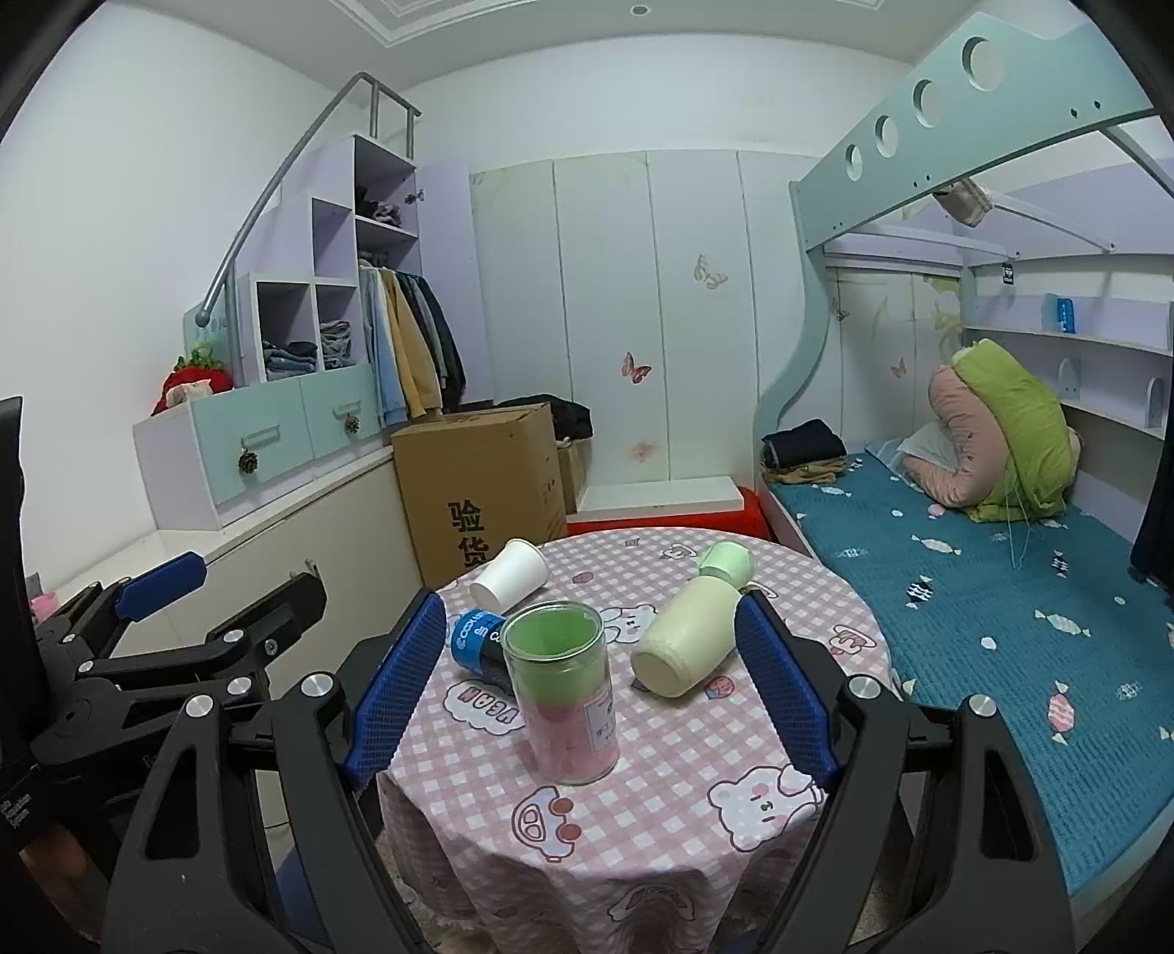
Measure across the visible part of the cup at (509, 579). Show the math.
Actual size ≈ 6.1 cm
Endpoints: (490, 562), (528, 595)
Size in the image = sqrt((528 - 490)^2 + (595 - 562)^2) = 50 px
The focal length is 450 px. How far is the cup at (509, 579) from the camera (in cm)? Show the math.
Depth = focal length * actual size / size in the image = 450 * 6.1 / 50 = 54.9 cm
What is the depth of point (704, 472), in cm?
191.9
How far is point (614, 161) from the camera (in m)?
1.57
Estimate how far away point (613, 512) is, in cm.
168.0
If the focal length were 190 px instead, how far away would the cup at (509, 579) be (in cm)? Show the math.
Depth = focal length * actual size / size in the image = 190 * 6.1 / 50 = 23.2 cm
